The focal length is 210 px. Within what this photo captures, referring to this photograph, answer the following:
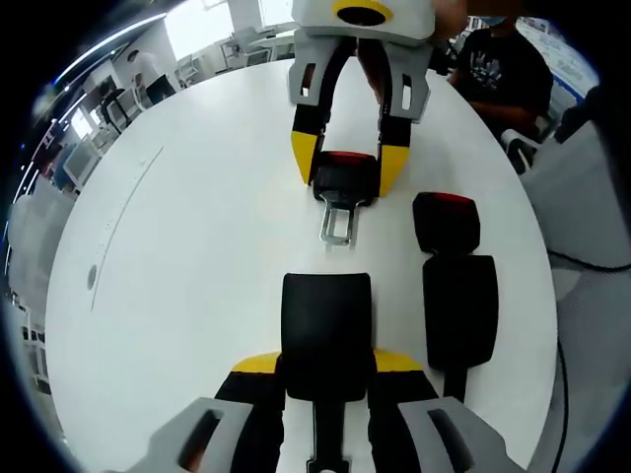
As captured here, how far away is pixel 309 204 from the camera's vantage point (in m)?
0.17

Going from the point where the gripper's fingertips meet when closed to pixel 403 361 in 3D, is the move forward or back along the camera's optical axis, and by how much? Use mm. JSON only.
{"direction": "back", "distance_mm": 33}

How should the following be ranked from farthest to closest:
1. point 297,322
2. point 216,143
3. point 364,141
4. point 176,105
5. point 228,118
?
point 176,105 → point 228,118 → point 216,143 → point 364,141 → point 297,322

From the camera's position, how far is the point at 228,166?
20.2cm

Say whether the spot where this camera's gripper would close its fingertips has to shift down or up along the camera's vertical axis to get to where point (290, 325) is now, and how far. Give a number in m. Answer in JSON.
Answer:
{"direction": "up", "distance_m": 0.020}

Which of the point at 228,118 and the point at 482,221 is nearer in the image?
the point at 482,221

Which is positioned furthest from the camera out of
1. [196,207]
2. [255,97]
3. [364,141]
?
[255,97]

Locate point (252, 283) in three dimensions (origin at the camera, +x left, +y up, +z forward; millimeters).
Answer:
(53, -23, 147)

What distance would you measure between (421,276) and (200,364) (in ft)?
0.59

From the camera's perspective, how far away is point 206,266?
0.15 m

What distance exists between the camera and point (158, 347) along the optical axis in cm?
12.7

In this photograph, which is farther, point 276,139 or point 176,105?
point 176,105

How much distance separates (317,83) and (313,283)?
135mm

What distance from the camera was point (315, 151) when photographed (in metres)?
0.15

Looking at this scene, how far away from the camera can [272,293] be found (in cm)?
14.4

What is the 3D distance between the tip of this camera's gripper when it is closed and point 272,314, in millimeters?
48

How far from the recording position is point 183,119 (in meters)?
0.29

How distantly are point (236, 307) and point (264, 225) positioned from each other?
70 mm

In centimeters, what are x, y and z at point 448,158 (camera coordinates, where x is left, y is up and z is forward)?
(-14.1, 10.8, 19.2)

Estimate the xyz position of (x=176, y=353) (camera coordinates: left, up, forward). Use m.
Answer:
(0.122, -0.084, 0.125)

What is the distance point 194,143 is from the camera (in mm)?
235

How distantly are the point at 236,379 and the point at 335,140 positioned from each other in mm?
228

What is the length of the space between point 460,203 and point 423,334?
9.9 centimetres

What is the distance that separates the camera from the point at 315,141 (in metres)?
0.14

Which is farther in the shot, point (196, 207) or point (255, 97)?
point (255, 97)

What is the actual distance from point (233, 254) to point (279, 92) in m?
0.31

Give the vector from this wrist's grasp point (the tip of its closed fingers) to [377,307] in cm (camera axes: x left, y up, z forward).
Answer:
(-3.2, 2.0, 2.0)
